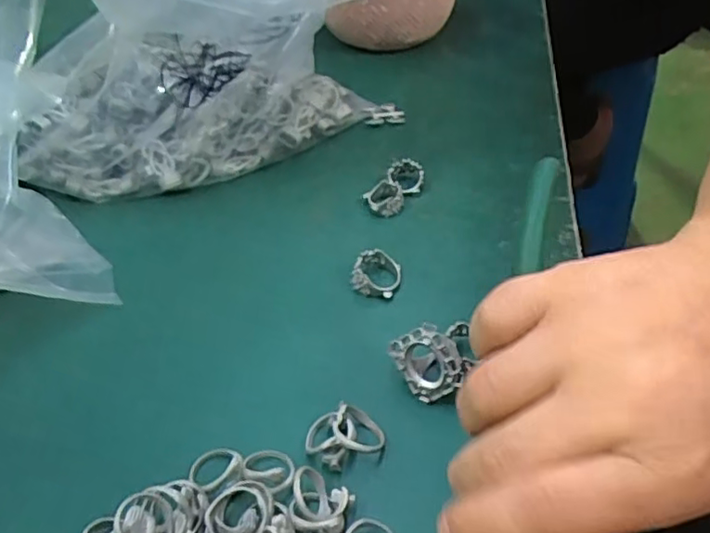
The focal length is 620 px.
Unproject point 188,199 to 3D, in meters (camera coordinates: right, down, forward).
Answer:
(-0.104, -0.042, 0.389)

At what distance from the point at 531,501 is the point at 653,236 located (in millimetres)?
1417

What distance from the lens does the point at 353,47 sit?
538 mm

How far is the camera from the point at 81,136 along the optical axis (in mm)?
396

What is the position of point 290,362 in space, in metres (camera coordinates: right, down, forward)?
(-0.031, 0.046, 0.298)

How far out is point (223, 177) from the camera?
1.321 feet

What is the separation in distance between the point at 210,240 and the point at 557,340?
0.232 m

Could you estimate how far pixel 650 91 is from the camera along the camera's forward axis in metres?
1.049

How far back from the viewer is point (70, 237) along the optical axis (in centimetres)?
33.8

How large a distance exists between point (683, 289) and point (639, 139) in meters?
1.069

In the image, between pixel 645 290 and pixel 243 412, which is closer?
pixel 645 290

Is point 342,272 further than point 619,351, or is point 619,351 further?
point 342,272

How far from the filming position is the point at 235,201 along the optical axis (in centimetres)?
38.8

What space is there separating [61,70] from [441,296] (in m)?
0.281

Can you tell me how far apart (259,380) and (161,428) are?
0.156 ft

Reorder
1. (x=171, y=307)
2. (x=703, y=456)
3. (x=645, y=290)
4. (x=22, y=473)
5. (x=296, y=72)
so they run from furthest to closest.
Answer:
(x=296, y=72), (x=171, y=307), (x=22, y=473), (x=645, y=290), (x=703, y=456)

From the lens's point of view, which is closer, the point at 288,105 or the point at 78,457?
the point at 78,457

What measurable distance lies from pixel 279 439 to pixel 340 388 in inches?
1.45

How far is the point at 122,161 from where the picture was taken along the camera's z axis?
39.6 cm

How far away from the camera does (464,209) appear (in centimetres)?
37.8

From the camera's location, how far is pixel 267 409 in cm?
27.7

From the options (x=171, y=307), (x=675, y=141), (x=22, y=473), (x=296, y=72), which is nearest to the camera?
(x=22, y=473)

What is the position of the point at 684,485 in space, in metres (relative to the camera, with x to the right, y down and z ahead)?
(0.083, 0.055, 0.155)
